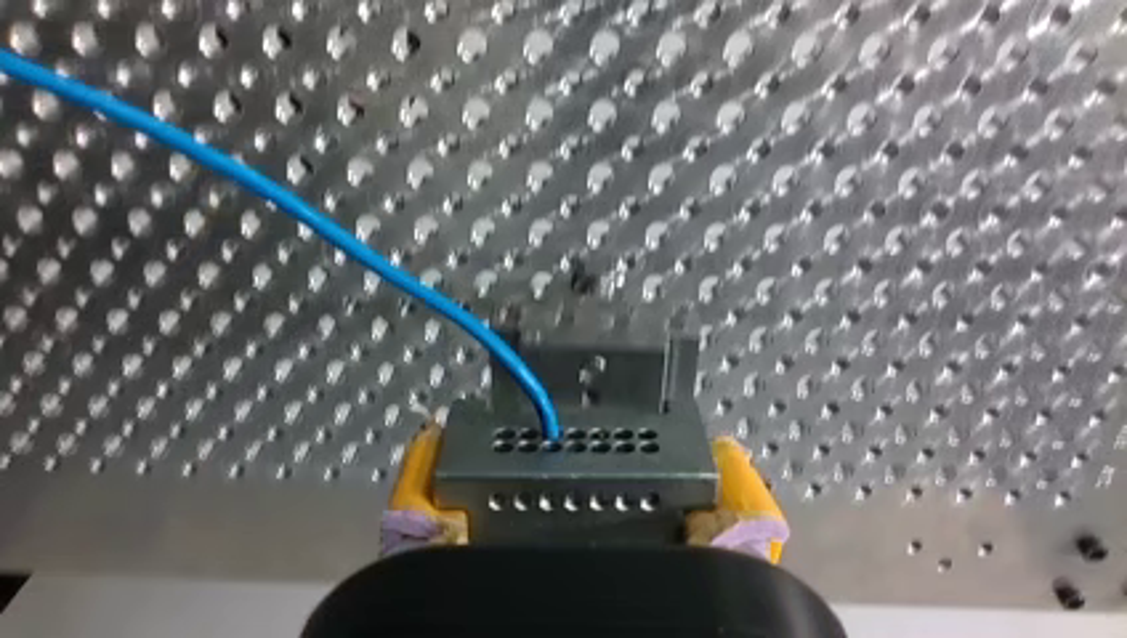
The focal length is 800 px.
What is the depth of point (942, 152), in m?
0.247
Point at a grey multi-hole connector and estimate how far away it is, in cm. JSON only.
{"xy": [604, 485], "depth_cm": 11.7}
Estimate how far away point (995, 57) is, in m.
0.231
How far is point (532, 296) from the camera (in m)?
0.282
